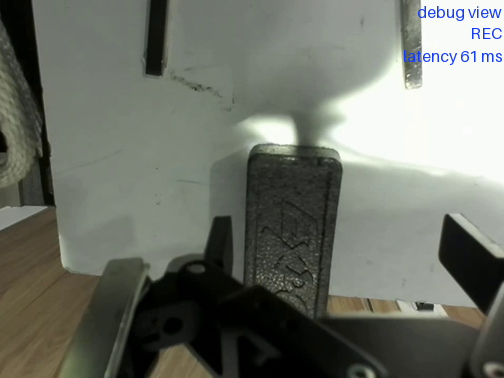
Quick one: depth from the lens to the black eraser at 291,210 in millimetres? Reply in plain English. The range from the camera to the black eraser at 291,210 is 207 millimeters.
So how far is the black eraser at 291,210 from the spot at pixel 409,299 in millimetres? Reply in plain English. distance from the black eraser at 291,210 to the spot at pixel 409,299 is roughly 99 millimeters
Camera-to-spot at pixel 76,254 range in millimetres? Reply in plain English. The depth at the spot at pixel 76,254 is 261 millimeters.
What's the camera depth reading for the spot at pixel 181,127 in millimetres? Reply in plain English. In camera coordinates, the spot at pixel 181,127 has a depth of 229 millimeters.
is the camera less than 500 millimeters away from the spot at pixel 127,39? Yes
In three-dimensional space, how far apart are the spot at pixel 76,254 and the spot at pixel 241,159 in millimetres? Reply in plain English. The direct distance between the spot at pixel 76,254 and the spot at pixel 241,159 works out to 131 millimeters.
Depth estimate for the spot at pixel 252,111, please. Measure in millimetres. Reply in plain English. The estimated depth of the spot at pixel 252,111 from the camera is 220 millimeters.
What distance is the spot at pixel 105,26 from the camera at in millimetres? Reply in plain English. In this image, the depth of the spot at pixel 105,26 is roughly 222 millimeters.
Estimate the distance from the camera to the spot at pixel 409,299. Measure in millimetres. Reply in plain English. The distance between the camera and the spot at pixel 409,299 comes out to 234 millimeters.
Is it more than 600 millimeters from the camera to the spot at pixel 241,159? No
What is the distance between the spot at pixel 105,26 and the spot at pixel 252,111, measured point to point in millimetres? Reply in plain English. A string stretched from the spot at pixel 105,26 to the spot at pixel 252,111 would measure 96 millimeters.
